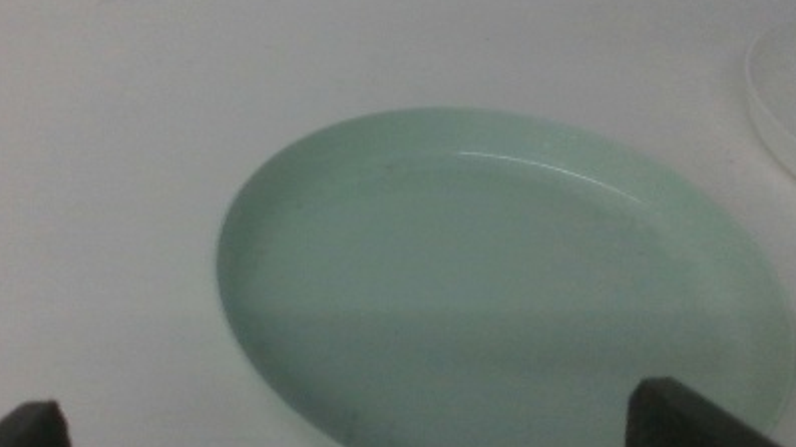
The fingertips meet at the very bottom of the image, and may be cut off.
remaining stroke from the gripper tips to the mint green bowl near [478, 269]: 187 mm
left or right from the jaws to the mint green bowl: right
